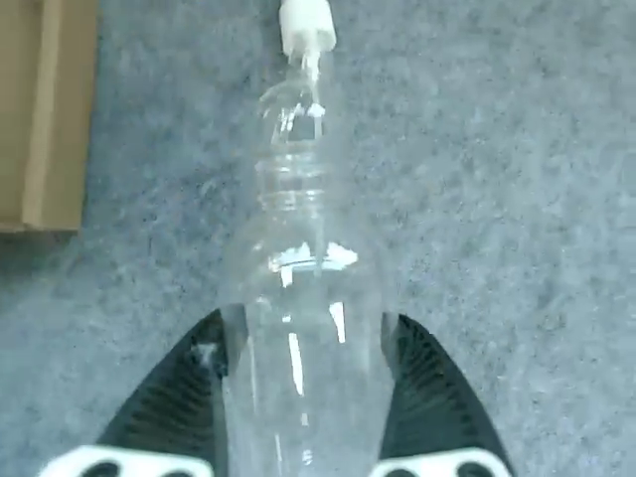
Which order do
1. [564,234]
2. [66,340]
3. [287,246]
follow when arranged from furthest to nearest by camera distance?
[564,234] → [66,340] → [287,246]

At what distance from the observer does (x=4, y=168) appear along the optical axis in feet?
0.538

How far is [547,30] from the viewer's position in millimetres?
223

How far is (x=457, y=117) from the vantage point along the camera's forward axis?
0.217 m

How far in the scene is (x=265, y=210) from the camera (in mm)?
196

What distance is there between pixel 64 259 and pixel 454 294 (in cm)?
17.8

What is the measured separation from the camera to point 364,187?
0.691 feet

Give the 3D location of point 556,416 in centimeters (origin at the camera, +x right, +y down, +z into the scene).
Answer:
(11.4, 8.9, 22.6)

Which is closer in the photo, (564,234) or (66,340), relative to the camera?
(66,340)

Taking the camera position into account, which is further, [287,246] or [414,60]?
[414,60]

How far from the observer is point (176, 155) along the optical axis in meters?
0.200

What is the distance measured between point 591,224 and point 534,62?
86 mm

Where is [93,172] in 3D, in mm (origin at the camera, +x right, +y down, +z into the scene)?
(-102, -29, 196)

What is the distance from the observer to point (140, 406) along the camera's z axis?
8.6 cm

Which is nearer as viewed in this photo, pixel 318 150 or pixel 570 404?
pixel 318 150

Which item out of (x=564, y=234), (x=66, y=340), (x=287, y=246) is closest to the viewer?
(x=287, y=246)

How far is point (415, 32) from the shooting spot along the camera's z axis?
21.4 cm

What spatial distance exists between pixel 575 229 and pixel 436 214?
0.073m

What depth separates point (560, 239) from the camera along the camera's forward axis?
0.225 meters

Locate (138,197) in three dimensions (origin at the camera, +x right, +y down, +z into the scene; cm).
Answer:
(-8.4, -1.8, 19.8)

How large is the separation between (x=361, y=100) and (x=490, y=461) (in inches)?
6.68

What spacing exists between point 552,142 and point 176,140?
0.181m
